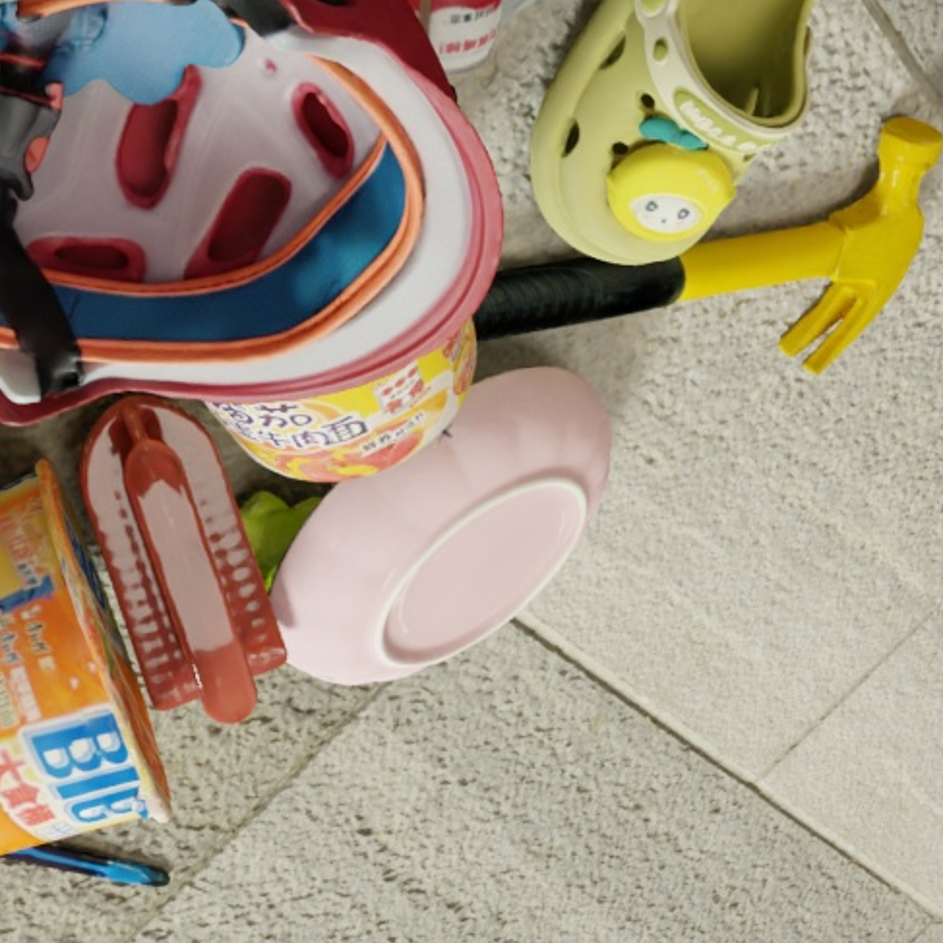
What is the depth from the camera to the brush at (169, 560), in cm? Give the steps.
Edge pixels: (121, 399), (236, 723)
Physical span across the view ≈ 14.4 cm
Span in pixels = sqrt((236 - 121)^2 + (723 - 399)^2) = 344 px
Focal length ≈ 1780 px
Depth = focal length * physical span / span in pixels = 1780 * 14.4 / 344 = 74.5 cm
